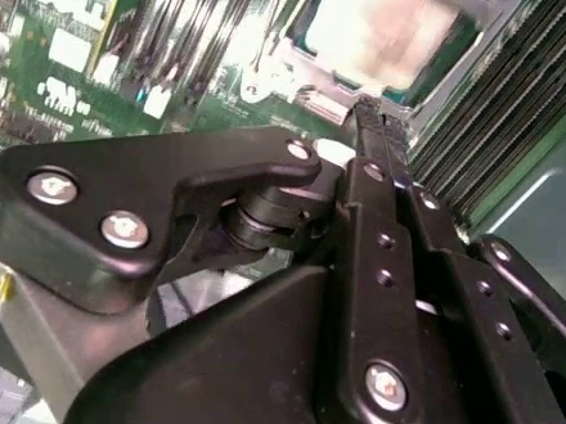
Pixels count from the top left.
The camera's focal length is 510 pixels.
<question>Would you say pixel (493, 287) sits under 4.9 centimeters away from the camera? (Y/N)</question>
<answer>N.</answer>
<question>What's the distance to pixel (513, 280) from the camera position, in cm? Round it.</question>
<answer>Approx. 11 centimeters.</answer>
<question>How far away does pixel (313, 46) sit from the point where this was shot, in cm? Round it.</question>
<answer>Approx. 18 centimeters.</answer>
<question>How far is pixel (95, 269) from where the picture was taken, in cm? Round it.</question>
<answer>Approx. 7 centimeters.</answer>
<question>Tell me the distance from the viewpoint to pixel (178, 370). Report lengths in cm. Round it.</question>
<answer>Approx. 6 centimeters.</answer>
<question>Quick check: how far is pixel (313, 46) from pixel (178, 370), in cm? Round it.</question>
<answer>Approx. 14 centimeters.</answer>
